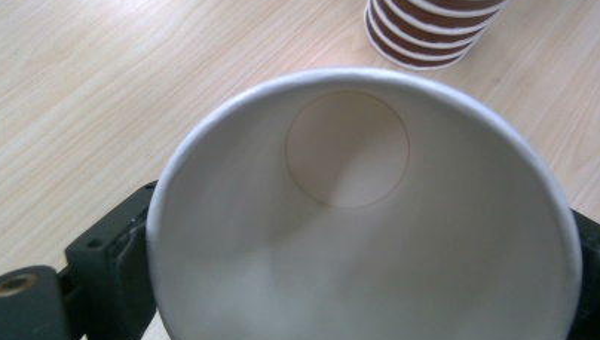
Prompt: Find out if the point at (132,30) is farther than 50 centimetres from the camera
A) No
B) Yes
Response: A) No

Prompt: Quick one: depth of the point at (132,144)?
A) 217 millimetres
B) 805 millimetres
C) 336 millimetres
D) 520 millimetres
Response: A) 217 millimetres

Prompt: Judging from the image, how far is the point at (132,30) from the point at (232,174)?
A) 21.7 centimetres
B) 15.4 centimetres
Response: A) 21.7 centimetres

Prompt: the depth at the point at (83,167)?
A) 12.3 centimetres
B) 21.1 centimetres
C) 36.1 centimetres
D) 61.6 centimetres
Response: B) 21.1 centimetres

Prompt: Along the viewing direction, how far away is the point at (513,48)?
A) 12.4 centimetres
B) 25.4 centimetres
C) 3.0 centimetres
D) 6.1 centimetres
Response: B) 25.4 centimetres

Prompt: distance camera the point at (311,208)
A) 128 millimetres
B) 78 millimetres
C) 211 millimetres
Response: A) 128 millimetres

